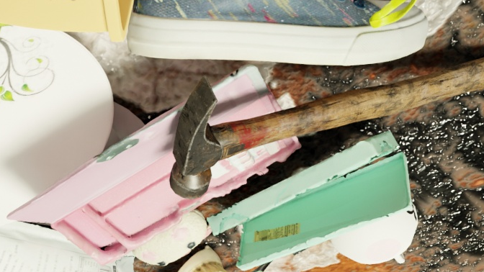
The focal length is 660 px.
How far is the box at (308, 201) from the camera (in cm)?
62.5
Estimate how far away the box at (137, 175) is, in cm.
58.0
